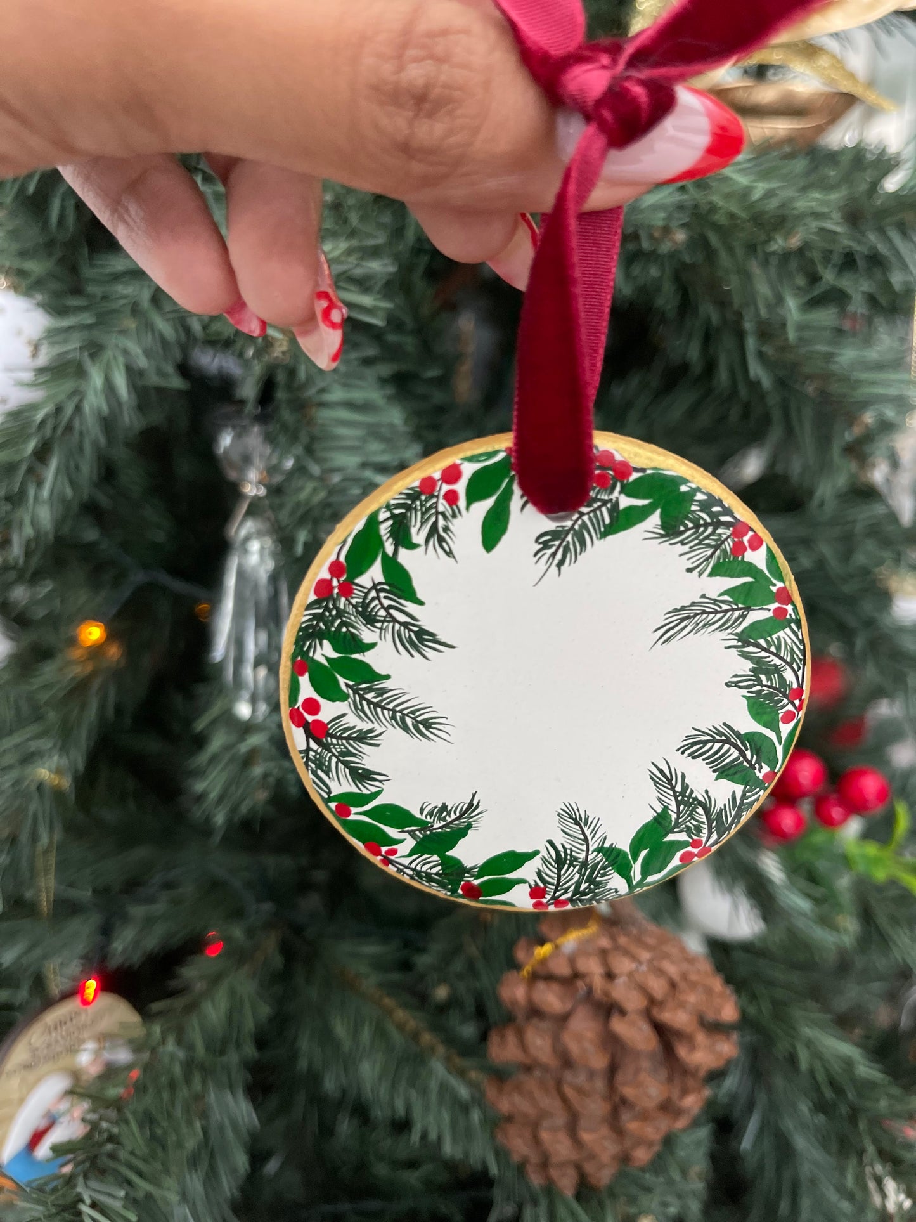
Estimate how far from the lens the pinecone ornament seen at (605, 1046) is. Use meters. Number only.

0.185

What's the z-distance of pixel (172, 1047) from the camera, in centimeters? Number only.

19.0

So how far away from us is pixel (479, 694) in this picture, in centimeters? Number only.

16.7

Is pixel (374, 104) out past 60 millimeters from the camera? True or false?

True

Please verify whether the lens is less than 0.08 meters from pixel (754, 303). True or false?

False

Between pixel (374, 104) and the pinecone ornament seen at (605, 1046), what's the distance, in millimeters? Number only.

165

